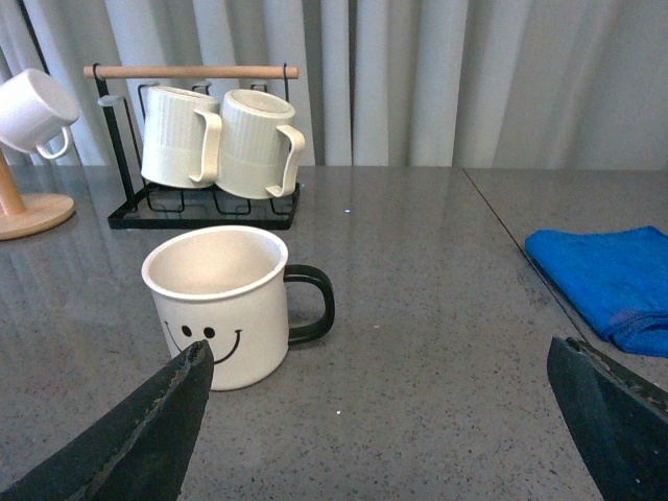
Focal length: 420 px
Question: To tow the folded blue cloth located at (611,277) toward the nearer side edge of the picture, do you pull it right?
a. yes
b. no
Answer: a

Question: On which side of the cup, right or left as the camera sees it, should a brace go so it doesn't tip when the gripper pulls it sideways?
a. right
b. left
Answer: a

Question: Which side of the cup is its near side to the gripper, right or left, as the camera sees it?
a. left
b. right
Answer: b

